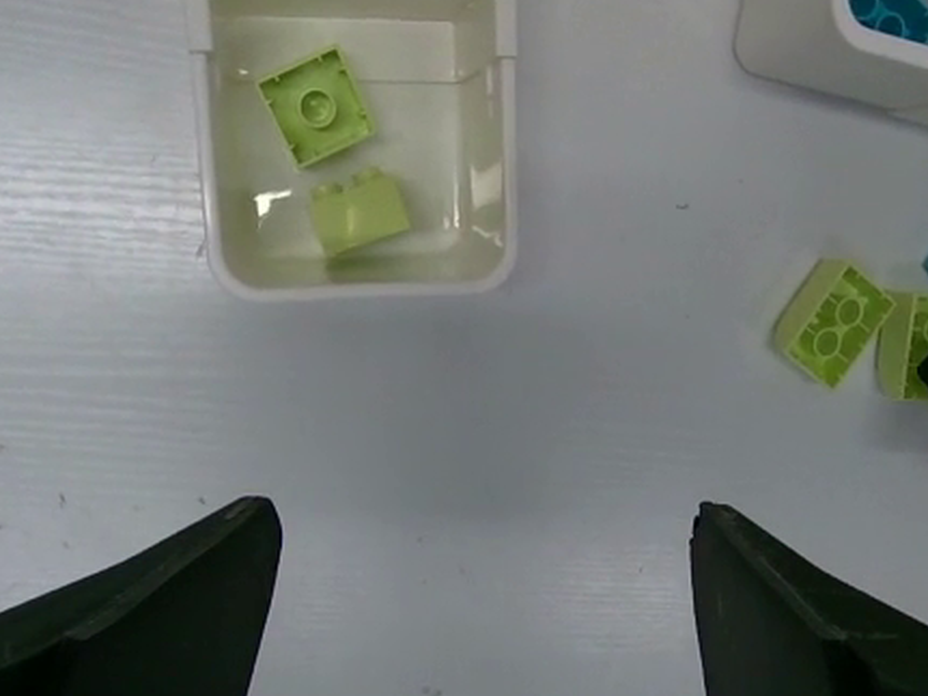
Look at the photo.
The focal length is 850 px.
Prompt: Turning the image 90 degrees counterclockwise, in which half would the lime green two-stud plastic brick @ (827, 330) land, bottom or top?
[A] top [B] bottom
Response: [A] top

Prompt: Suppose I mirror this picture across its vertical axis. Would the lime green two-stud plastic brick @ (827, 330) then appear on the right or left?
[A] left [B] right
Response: [A] left

